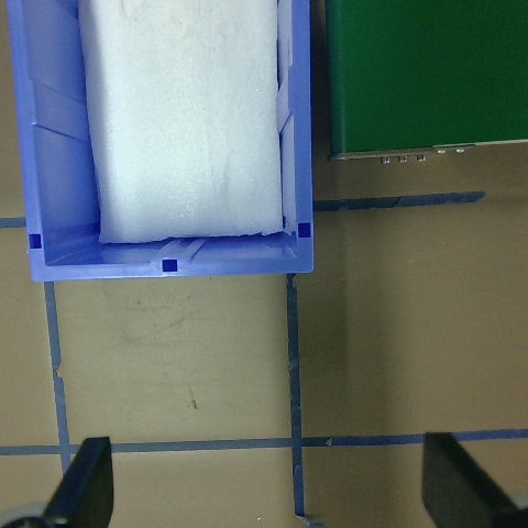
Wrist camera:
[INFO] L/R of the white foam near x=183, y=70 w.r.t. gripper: Left.
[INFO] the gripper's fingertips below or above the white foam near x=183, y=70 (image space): Below.
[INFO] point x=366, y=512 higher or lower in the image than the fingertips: Lower.
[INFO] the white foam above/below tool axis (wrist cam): Up 0.193 metres.
